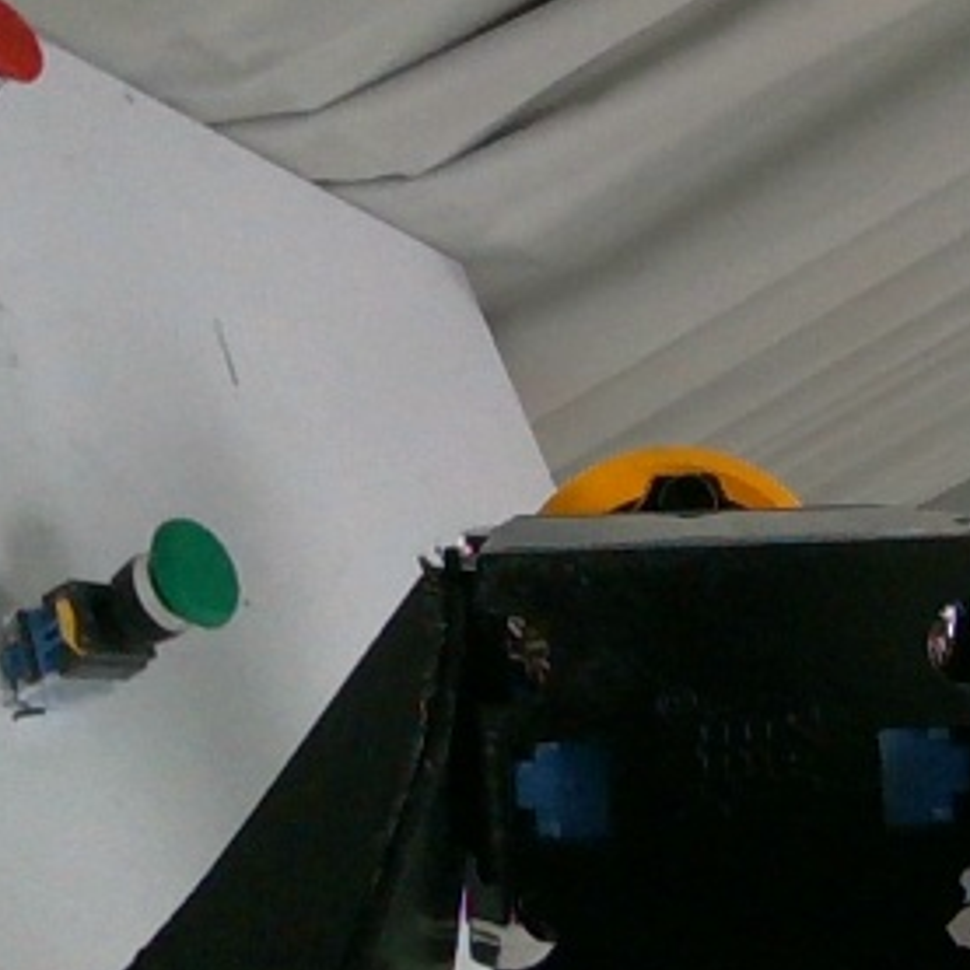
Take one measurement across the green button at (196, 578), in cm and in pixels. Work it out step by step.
Actual span ~ 3.8 cm
Opposite edges: (161, 525), (225, 621)
Apparent span = sqrt((225 - 161)**2 + (621 - 525)**2) = 115 px
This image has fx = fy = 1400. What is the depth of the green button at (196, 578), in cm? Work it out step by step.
Depth = focal length * actual span / apparent span = 1400 * 3.8 / 115 = 46.3 cm
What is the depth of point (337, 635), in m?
0.657
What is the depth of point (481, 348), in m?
1.067
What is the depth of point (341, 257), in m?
0.904
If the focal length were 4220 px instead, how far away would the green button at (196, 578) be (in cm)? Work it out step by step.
Depth = focal length * actual span / apparent span = 4220 * 3.8 / 115 = 139.4 cm
